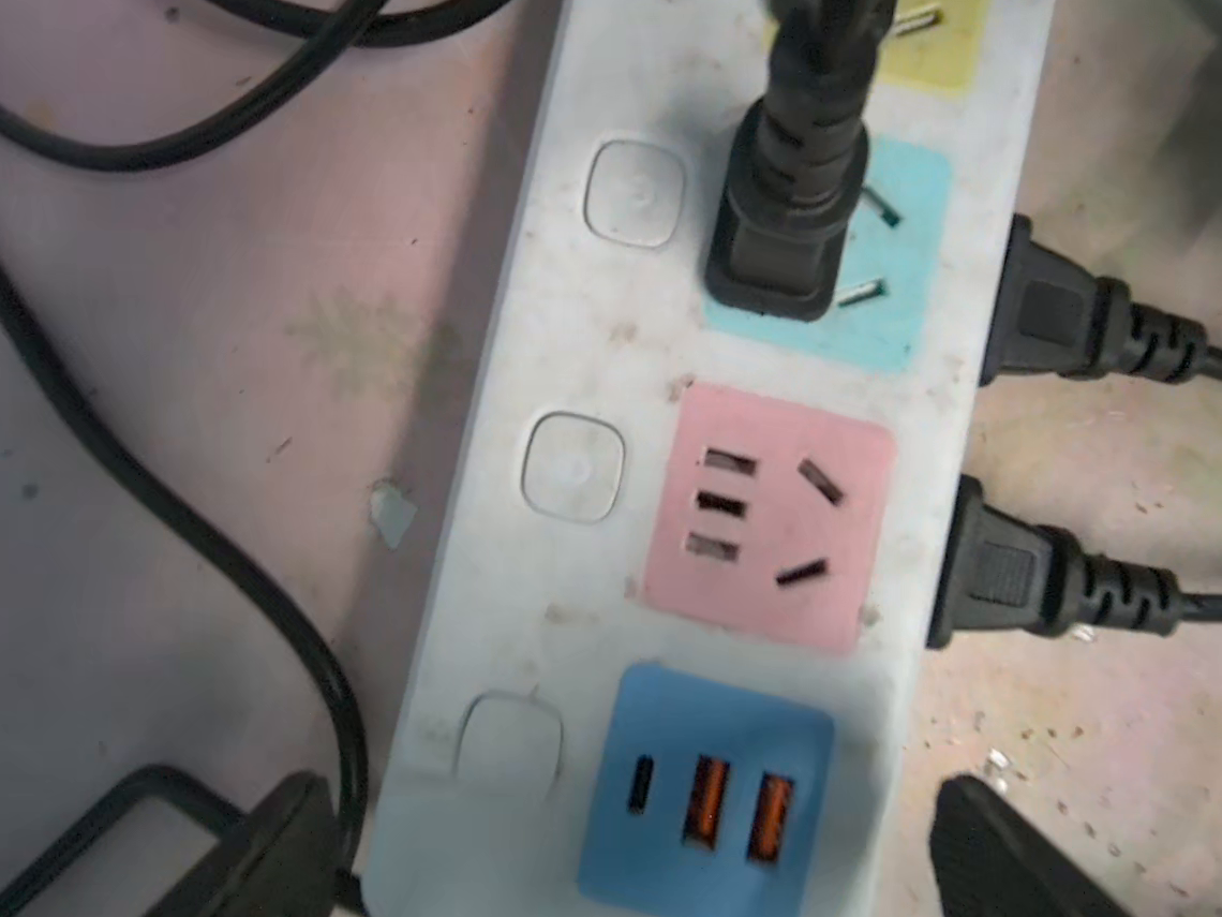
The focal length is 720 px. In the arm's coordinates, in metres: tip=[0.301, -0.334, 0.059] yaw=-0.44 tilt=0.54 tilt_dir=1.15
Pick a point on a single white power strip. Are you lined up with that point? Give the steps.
Single white power strip: at (501, 605)
Where the gripper would land: (638, 743)
Gap right in the picture ≈ -0.021 m
Gap up in the picture ≈ 0.018 m
Picture right, in the arm's axes = (cos(yaw), sin(yaw)) = (cos(-0.44), sin(-0.44)) = (0.905, -0.426)
Picture up, in the arm's axes = (-sin(yaw), cos(yaw)) = (0.426, 0.905)
Move = gap right × picture right + gap up × picture up = -0.021 × (0.905, -0.426) + 0.018 × (0.426, 0.905) = (-0.011, 0.025) m
Target = tip + move = (0.301, -0.334) + (-0.011, 0.025) = (0.290, -0.309) m
Distance to move = √((-0.011)² + 0.025²) = 0.027 m
Lined up (within 0.02 m)? 0.027 ≥ 0.02, so no
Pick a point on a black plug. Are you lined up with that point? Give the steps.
Black plug: at (779, 226)
Where the gripper would land: (638, 743)
Gap right in the picture ≈ 0.018 m
Gap up in the picture ≈ 0.067 m
Picture right, in the arm's axes = (cos(yaw), sin(yaw)) = (cos(-0.44), sin(-0.44)) = (0.905, -0.426)
Picture up, in the arm's axes = (-sin(yaw), cos(yaw)) = (0.426, 0.905)
Move = gap right × picture right + gap up × picture up = 0.018 × (0.905, -0.426) + 0.067 × (0.426, 0.905) = (0.045, 0.053) m
Target = tip + move = (0.301, -0.334) + (0.045, 0.053) = (0.346, -0.281) m
Distance to move = √(0.045² + 0.053²) = 0.070 m
Lined up (within 0.02 m)? 0.070 ≥ 0.02, so no
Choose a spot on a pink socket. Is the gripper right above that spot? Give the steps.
Pink socket: at (769, 516)
Where the gripper would land: (638, 743)
Gap right in the picture ≈ 0.019 m
Gap up in the picture ≈ 0.030 m
Picture right, in the arm's axes = (cos(yaw), sin(yaw)) = (cos(-0.44), sin(-0.44)) = (0.905, -0.426)
Picture up, in the arm's axes = (-sin(yaw), cos(yaw)) = (0.426, 0.905)
Move = gap right × picture right + gap up × picture up = 0.019 × (0.905, -0.426) + 0.030 × (0.426, 0.905) = (0.030, 0.019) m
Target = tip + move = (0.301, -0.334) + (0.030, 0.019) = (0.331, -0.315) m
Distance to move = √(0.030² + 0.019²) = 0.036 m
Lined up (within 0.02 m)? 0.036 ≥ 0.02, so no
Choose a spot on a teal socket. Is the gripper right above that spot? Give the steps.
Teal socket: at (902, 305)
Where the gripper would land: (638, 743)
Gap right in the picture ≈ 0.040 m
Gap up in the picture ≈ 0.060 m
Picture right, in the arm's axes = (cos(yaw), sin(yaw)) = (cos(-0.44), sin(-0.44)) = (0.905, -0.426)
Picture up, in the arm's axes = (-sin(yaw), cos(yaw)) = (0.426, 0.905)
Move = gap right × picture right + gap up × picture up = 0.040 × (0.905, -0.426) + 0.060 × (0.426, 0.905) = (0.062, 0.037) m
Target = tip + move = (0.301, -0.334) + (0.062, 0.037) = (0.363, -0.297) m
Distance to move = √(0.062² + 0.037²) = 0.072 m
Lined up (within 0.02 m)? 0.072 ≥ 0.02, so no
